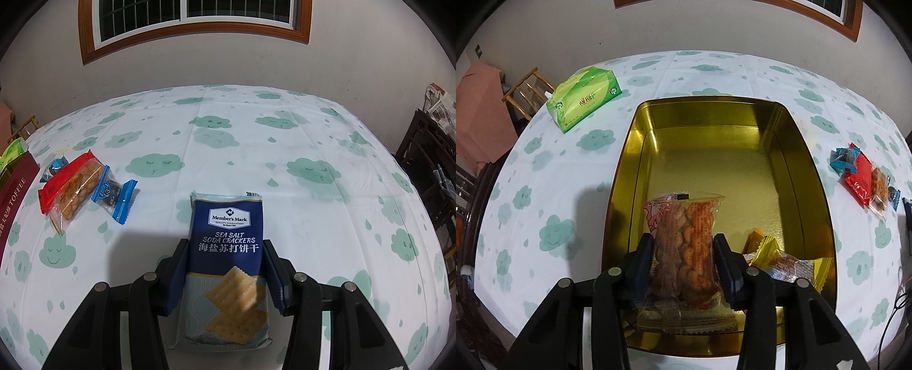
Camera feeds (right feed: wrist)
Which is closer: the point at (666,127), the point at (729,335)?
the point at (729,335)
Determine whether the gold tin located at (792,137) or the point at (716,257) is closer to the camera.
the point at (716,257)
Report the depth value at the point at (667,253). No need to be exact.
10 cm
